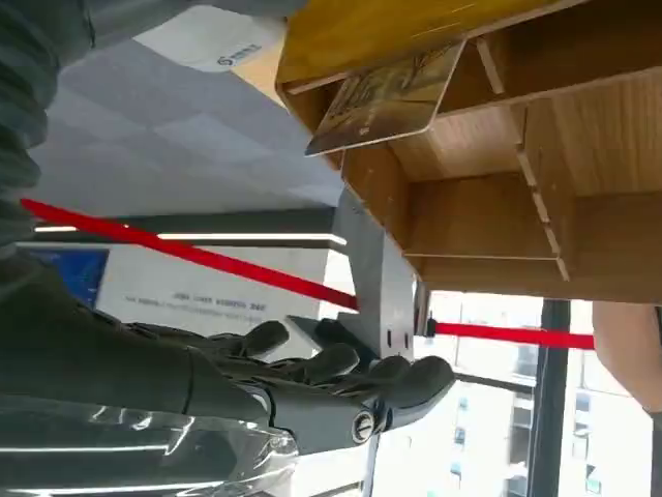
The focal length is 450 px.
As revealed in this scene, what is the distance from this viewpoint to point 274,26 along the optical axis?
24.0 centimetres

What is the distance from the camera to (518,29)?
0.178 meters

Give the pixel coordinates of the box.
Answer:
(622,155)

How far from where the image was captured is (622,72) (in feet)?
0.479

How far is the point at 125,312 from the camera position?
171.95 inches
